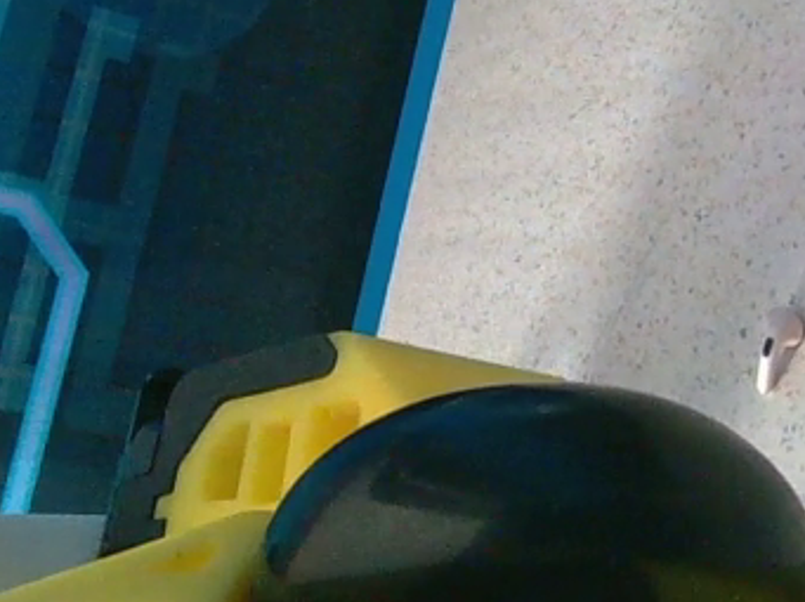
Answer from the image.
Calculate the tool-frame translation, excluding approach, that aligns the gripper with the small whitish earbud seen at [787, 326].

0.093 m to the right and 0.112 m down

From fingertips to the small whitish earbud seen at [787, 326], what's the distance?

0.260 m

